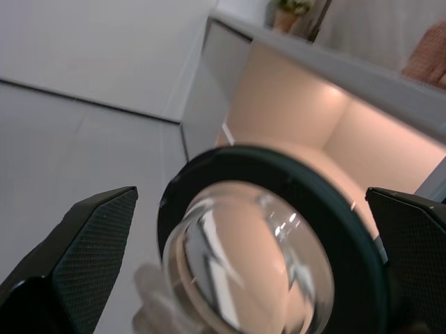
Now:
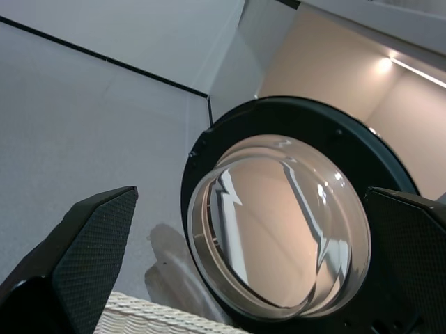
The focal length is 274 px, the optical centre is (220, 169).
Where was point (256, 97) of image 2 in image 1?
[224, 126]
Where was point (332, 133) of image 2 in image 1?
[283, 181]
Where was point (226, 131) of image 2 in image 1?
[192, 179]
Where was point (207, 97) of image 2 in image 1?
[179, 125]
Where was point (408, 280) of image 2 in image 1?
on the gripper
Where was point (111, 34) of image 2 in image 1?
[77, 75]
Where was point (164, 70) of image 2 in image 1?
[133, 104]
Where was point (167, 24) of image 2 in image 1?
[132, 60]
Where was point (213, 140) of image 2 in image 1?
[181, 188]
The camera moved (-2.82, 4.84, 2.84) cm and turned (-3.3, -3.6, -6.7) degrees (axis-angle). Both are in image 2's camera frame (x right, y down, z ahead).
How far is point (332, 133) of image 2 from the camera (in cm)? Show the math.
Match in image 1: (283, 181)
Lens distortion: small
Corrected for the turn = (283, 181) rotated by (3.3, 3.6, 6.7) degrees = (300, 174)
Shift in y = 174 − 133 = 41 px
Pixels from centre = 174 − 169 = 5 px
Depth = (focal length × move down − pixels from centre × move ahead) ÷ shift = (274 × 4.84 − 5 × 2.84) ÷ 41 = (1326.16 − 14.2) ÷ 41 = 1311.96 ÷ 41 = 32.0 cm
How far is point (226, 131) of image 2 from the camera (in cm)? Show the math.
Match in image 1: (192, 179)
Lens distortion: small
Corrected for the turn = (192, 179) rotated by (3.3, 3.6, 6.7) degrees = (209, 161)
Shift in y = 161 − 131 = 30 px
Pixels from centre = 161 − 169 = -8 px
Depth = (focal length × move down − pixels from centre × move ahead) ÷ shift = (274 × 4.84 − (-8) × 2.84) ÷ 30 = (1326.16 − (-22.72)) ÷ 30 = 1348.88 ÷ 30 = 45.0 cm
